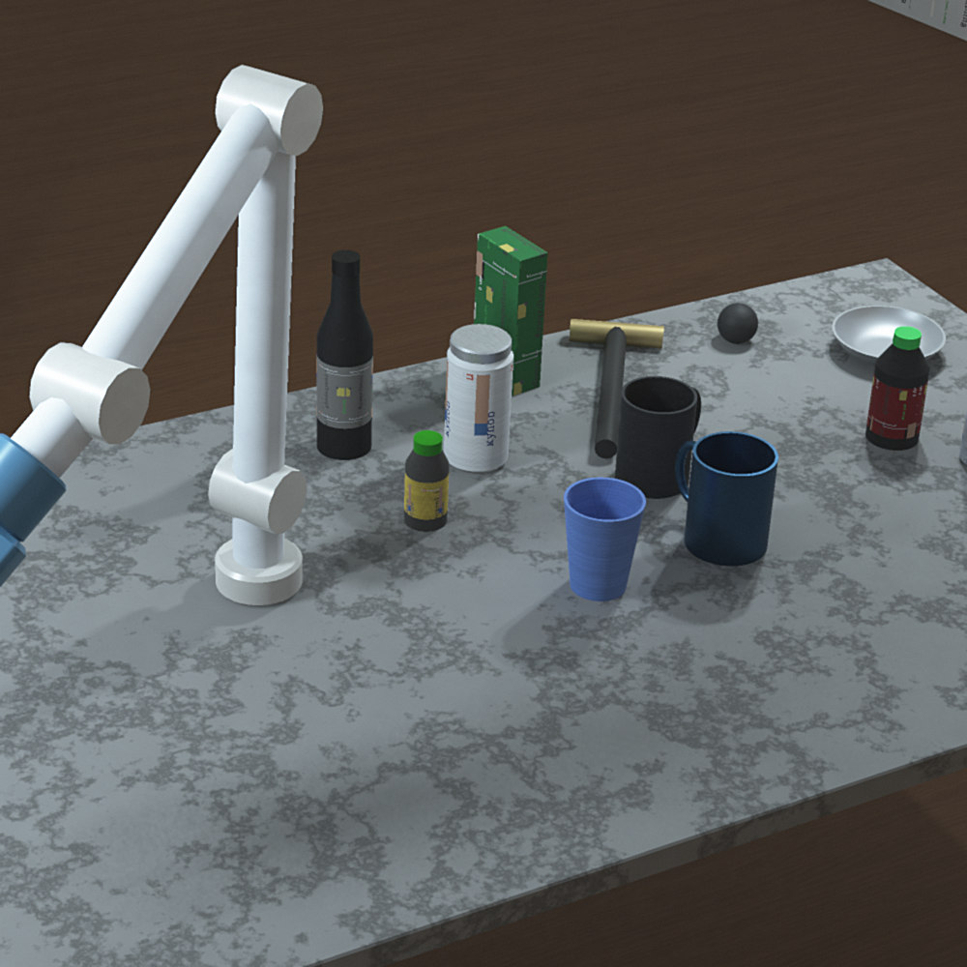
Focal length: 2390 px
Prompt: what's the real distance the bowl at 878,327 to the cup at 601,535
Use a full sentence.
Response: The 3D distance between the bowl at 878,327 and the cup at 601,535 comes to 0.70 metres.

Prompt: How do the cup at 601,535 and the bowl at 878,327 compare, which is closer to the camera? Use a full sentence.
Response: Between the bowl at 878,327 and the cup at 601,535, the nearer to the camera turns out to be the cup.

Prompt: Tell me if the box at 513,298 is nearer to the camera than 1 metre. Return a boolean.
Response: False

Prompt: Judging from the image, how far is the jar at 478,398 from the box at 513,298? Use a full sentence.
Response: A string stretched from the jar at 478,398 to the box at 513,298 would measure 0.19 metres.

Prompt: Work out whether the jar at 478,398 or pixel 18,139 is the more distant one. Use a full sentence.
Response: Between the jar at 478,398 and pixel 18,139, the more distant from the lens is pixel 18,139.

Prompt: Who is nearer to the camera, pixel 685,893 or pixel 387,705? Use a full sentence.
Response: In the depth comparison of pixel 685,893 and pixel 387,705, the closer one is pixel 387,705.

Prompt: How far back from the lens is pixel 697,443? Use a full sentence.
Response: The camera's distance to pixel 697,443 comes out to 2.43 metres.

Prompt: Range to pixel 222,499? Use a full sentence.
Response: Pixel 222,499 lies at roughly 2.31 metres from the camera.

